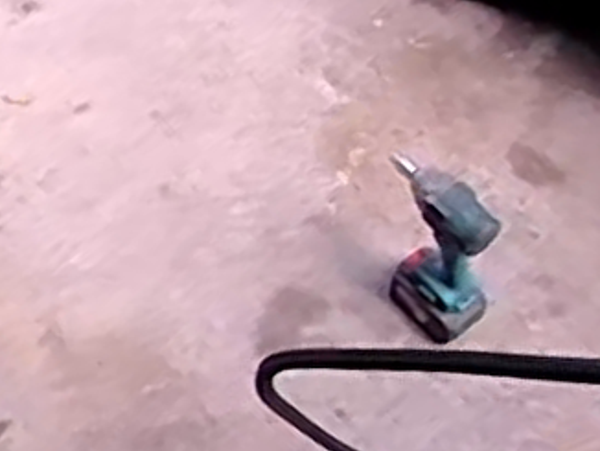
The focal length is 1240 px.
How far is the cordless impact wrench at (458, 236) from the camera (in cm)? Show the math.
Edge pixels: (446, 171), (441, 344)
True size across the view ≈ 23.7 cm
Apparent size = sqrt((446 - 441)^2 + (344 - 171)^2) = 173 px
Depth = focal length * true size / apparent size = 1240 * 23.7 / 173 = 169.9 cm
